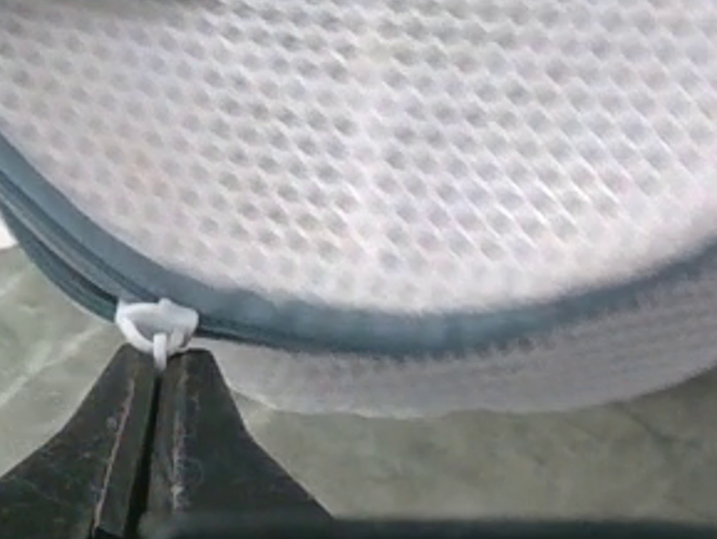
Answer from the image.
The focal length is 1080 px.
which farther the spot at 23,319 vs the spot at 561,490: spot at 23,319
the spot at 435,38 distance from viewpoint (centimeters): 15.3
the spot at 539,28 z-depth (centimeters): 15.3
the spot at 455,142 depth (centimeters): 15.1
farther one between the spot at 33,117 and the spot at 172,458: spot at 33,117
spatial distance the spot at 172,458 to the spot at 33,117 (centimeters): 6.6
